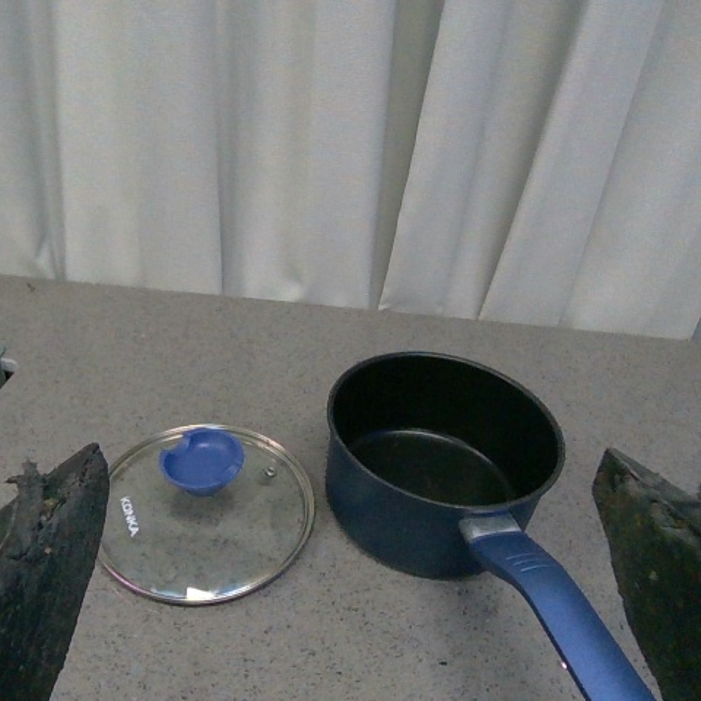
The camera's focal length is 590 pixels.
Q1. What's the fingertip-to-target distance if the target is the pot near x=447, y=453?
A1. ~0.43 m

